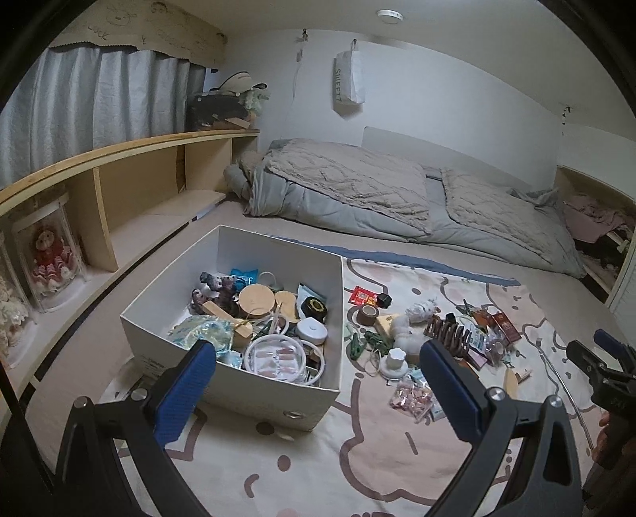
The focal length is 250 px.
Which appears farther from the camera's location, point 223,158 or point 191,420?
point 223,158

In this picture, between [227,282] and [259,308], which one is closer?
[259,308]

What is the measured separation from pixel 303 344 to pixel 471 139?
1391 millimetres

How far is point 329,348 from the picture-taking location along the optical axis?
338 mm

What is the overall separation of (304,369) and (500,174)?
5.000 ft

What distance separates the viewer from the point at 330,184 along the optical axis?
34.25 inches

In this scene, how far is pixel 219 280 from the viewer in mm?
416

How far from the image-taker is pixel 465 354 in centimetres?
36.1

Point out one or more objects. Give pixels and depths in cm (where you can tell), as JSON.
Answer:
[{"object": "white box", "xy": [254, 391], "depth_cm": 22.9}, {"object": "wooden shelf", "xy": [119, 183], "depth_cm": 57.3}, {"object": "clear case", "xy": [47, 259]}, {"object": "patterned cloth", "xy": [318, 469], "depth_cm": 21.9}]

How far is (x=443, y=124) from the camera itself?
1.00 m

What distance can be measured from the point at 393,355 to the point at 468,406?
1.033ft

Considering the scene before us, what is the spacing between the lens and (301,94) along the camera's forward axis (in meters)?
1.02

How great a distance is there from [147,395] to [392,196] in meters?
0.97

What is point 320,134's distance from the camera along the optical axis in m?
1.13

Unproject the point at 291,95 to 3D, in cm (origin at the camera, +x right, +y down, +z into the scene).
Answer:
(-12.4, -92.4, 102.7)

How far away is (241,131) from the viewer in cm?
92.5

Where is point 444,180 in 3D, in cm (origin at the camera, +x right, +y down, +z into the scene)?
(64.6, -46.3, 104.5)

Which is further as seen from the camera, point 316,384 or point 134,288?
point 134,288
